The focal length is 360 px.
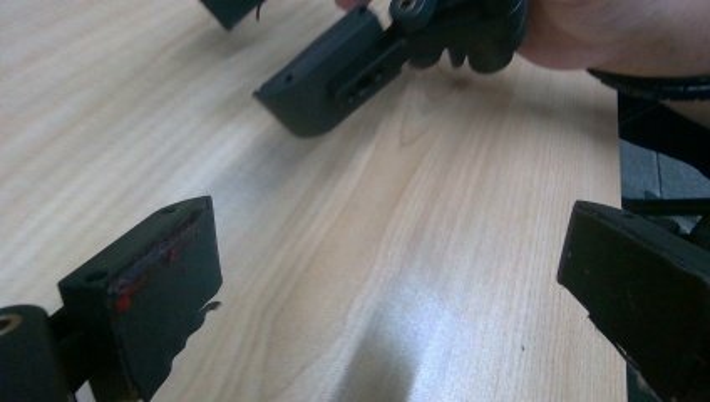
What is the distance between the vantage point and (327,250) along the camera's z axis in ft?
0.481

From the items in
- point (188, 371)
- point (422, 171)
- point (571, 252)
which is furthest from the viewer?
point (422, 171)

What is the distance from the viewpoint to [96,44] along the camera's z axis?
17.3cm

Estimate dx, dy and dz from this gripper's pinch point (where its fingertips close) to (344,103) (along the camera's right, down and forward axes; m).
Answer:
(-0.013, -0.036, -0.006)

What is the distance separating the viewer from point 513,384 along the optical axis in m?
0.136

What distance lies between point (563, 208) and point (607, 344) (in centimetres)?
7.1

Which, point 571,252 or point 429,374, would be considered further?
point 429,374

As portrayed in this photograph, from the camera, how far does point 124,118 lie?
0.508 ft

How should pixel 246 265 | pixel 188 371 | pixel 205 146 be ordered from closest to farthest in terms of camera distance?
pixel 188 371 → pixel 246 265 → pixel 205 146

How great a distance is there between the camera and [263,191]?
0.504ft

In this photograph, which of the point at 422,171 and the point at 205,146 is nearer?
the point at 205,146

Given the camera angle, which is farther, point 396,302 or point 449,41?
point 396,302

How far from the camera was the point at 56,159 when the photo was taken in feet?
0.450

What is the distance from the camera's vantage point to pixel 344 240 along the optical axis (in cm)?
15.1

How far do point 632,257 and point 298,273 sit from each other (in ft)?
0.337

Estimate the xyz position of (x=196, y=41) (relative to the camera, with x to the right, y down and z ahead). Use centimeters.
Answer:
(-8.4, -8.5, 19.2)

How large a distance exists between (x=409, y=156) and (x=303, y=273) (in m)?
0.085

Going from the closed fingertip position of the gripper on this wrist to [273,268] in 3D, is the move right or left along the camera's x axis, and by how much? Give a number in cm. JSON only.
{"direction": "left", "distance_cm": 4.0}

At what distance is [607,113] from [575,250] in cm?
23.2

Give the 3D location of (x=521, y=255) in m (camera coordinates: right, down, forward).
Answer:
(0.079, 0.026, 0.172)

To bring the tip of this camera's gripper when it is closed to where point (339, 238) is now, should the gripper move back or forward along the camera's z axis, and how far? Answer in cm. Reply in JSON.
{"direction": "forward", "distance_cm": 3.7}

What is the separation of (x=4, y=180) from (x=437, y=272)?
166 mm

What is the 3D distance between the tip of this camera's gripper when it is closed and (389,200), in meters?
0.056

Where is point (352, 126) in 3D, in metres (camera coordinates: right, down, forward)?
(-0.001, -0.039, 0.189)

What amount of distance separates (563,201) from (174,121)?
203 mm

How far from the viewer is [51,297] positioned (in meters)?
0.112

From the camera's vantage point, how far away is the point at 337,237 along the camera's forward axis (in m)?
0.151
